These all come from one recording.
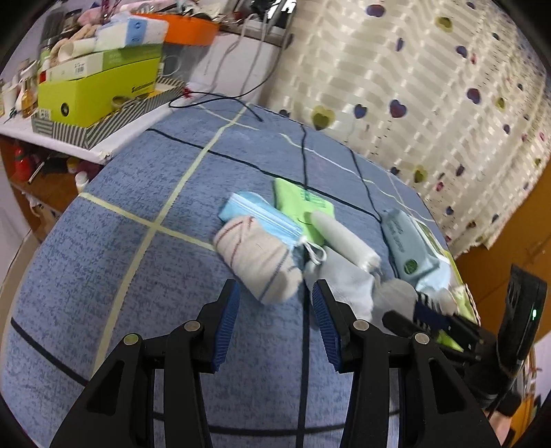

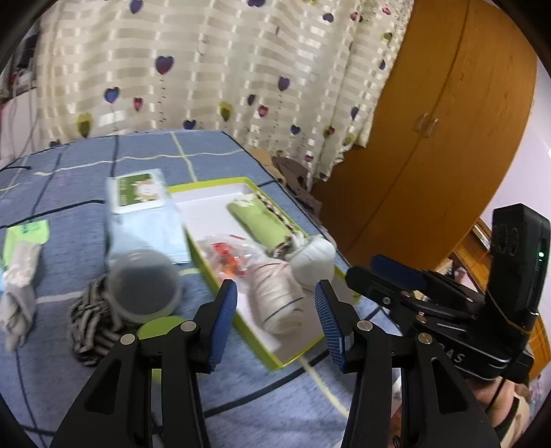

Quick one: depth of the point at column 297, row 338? About 21.9 cm from the camera.
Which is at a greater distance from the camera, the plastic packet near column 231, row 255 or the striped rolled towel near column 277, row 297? The plastic packet sits farther back.
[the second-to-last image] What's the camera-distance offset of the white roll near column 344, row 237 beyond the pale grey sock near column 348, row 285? Just about 4.7 cm.
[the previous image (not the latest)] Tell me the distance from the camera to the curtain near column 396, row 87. 47.1 cm from the camera.
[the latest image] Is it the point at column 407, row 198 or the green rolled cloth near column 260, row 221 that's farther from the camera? The point at column 407, row 198 is farther.
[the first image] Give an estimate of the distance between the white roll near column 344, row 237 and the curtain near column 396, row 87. The distance is about 61.5 cm.
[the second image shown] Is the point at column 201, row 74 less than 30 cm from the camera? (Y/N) N
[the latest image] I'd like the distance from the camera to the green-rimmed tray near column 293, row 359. 17.2 cm or so.
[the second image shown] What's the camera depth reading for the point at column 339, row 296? Approximately 27.1 cm.
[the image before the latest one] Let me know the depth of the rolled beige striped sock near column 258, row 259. I'd estimate 16.4 cm.
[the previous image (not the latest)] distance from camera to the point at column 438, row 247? It's about 26.5 cm away.
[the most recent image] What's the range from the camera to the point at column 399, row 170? 79.3 cm.
